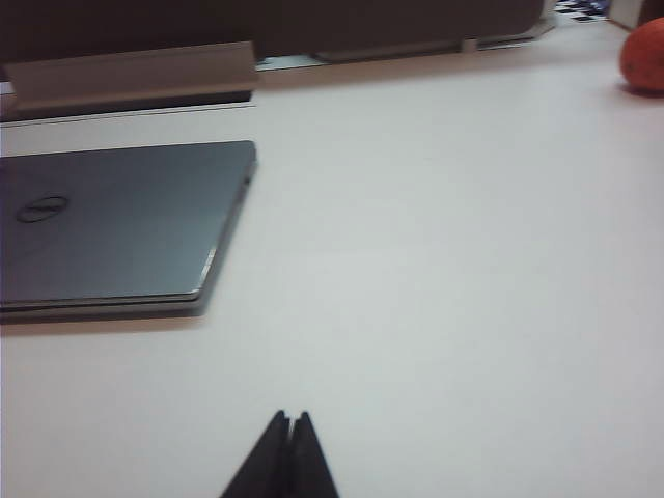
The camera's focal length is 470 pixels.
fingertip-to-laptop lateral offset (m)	0.164 to the left
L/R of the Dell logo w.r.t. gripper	left
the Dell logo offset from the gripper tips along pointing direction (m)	0.288
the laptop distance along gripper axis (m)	0.244
